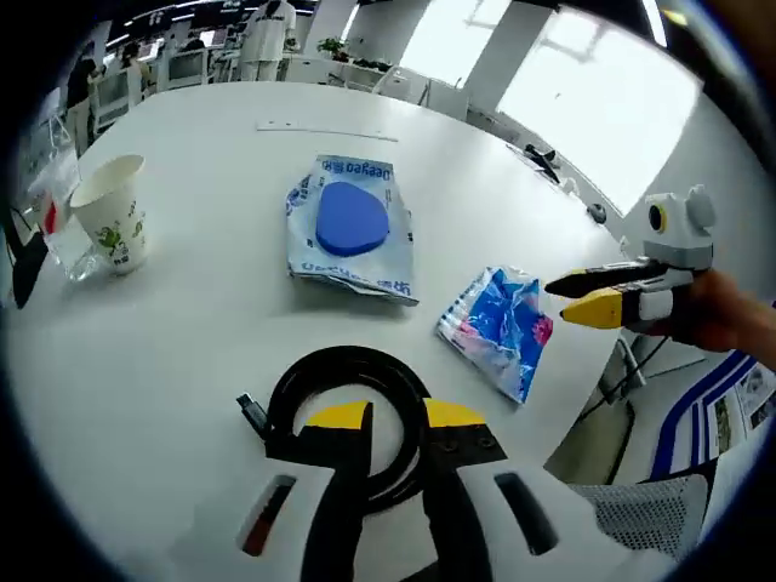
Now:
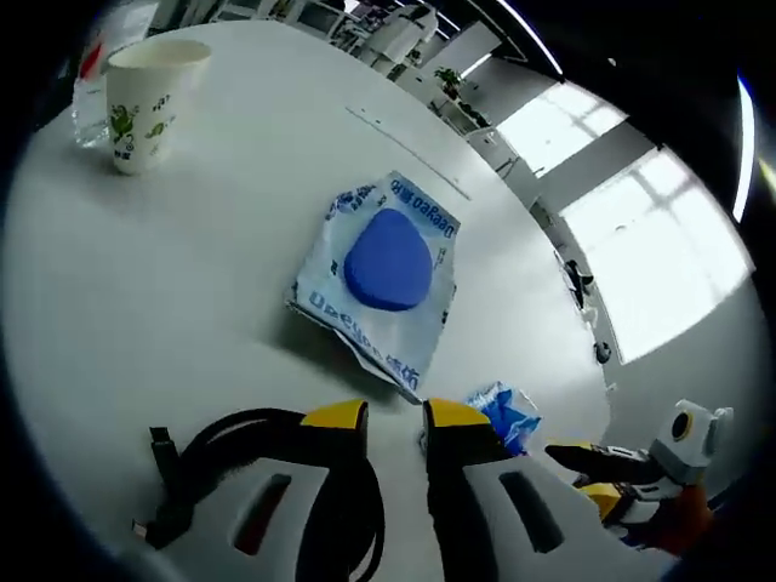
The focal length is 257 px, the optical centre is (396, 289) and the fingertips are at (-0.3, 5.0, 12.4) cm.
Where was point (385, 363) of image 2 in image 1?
[377, 285]
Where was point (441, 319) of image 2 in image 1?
[409, 239]
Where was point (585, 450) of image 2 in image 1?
[580, 275]
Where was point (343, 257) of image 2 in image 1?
[313, 233]
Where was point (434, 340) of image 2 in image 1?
[410, 256]
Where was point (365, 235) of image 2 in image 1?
[321, 211]
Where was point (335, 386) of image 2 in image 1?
[346, 316]
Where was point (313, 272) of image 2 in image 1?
[295, 252]
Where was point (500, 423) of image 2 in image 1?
[502, 297]
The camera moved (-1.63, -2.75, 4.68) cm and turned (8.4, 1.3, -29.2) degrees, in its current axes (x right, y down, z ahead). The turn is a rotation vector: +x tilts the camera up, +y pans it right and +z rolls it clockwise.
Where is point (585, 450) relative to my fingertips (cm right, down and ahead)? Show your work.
Same point in image 1: (580, 275)
Lens distortion: too large to triangulate
Estimated depth ≈ 14.9 cm
Right of the camera ≈ 17.0 cm
Down from the camera ≈ 14.5 cm
Offset = (right, down, depth) - fingertips = (17.0, 14.5, 14.9) - (-0.3, 5.0, 12.4) = (17.3, 9.5, 2.5) cm
Would the fingertips close on that exact spot? no
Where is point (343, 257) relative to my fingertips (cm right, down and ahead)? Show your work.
Same point in image 1: (313, 233)
Lens distortion: too large to triangulate
Estimated depth ≈ 17.4 cm
Right of the camera = (x - centre x) × depth / focal length = (343 - 396) × 17.4 / 257 = -3.6 cm
Down from the camera = (y - centre y) × depth / focal length = (257 - 289) × 17.4 / 257 = -2.2 cm
Offset = (right, down, depth) - fingertips = (-3.6, -2.2, 17.4) - (-0.3, 5.0, 12.4) = (-3.3, -7.2, 5.0) cm
Would the fingertips close on that exact spot? no
